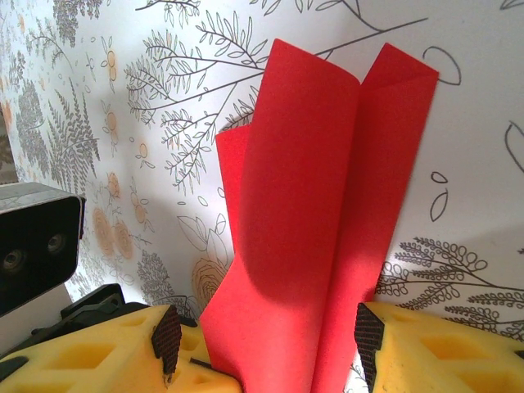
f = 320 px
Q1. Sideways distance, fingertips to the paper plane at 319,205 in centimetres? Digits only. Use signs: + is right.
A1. 1.4

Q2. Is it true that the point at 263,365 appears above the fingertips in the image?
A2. no

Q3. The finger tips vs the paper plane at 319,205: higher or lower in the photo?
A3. lower

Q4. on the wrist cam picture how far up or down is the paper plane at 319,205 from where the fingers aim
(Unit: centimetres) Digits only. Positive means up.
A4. 3.3

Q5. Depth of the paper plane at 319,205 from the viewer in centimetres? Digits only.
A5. 8.6

